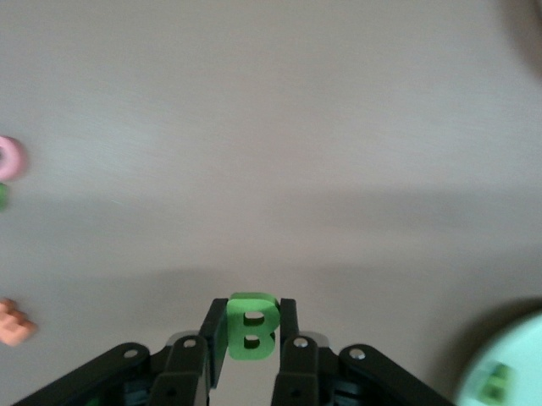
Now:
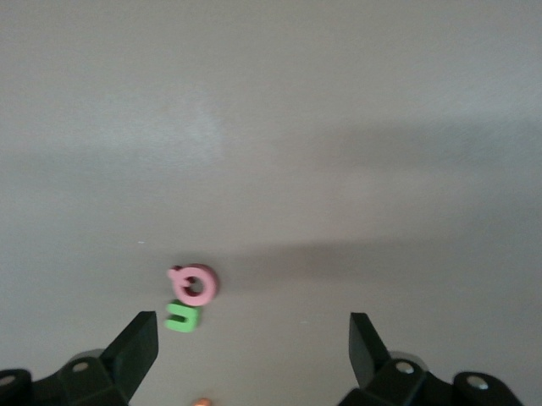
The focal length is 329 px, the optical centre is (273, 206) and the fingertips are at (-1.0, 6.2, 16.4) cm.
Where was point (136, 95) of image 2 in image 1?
out of view
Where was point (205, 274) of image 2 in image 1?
[9, 145]
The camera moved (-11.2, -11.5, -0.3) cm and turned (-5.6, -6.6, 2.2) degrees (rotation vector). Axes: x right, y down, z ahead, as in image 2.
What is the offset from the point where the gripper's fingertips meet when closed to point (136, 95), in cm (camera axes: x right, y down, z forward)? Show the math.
Match in image 1: out of view, so can't triangulate
Depth by eye: about 23.8 cm
Right of the camera = (x - centre x) * depth / focal length = (136 - 273) * 23.8 / 329 = -9.9 cm
Down from the camera = (y - centre y) * depth / focal length = (95 - 206) * 23.8 / 329 = -8.0 cm
Offset = (right, down, depth) - fingertips = (-9.9, -8.0, 23.8) - (-1.0, 6.2, 16.4) = (-8.9, -14.2, 7.4) cm
Is that point where the fingertips would close? no
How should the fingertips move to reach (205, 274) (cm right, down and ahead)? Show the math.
Match in image 1: (9, 145)
Lens distortion: small
Without the rotation = (9, 145) rotated by (5.6, 6.6, -2.2) degrees = (59, 126)
Disparity in y = 126 - 274 = -148 px
Pixels from centre = 126 - 206 = -80 px
Depth = (focal length * move down - pixels from centre * move ahead) / disparity = (329 * (-11.5) - (-80) * (-0.3)) / (-148) = (-3783.5 - 24) / (-148) = -3807.5 / (-148) = 25.7 cm
Right of the camera = (x - centre x) * depth / focal length = (205 - 273) * 25.7 / 329 = -5.3 cm
Down from the camera = (y - centre y) * depth / focal length = (274 - 206) * 25.7 / 329 = 5.3 cm
Offset = (right, down, depth) - fingertips = (-5.3, 5.3, 25.7) - (-1.0, 6.2, 16.4) = (-4.3, -0.9, 9.3) cm
Is that point where the fingertips would close? no
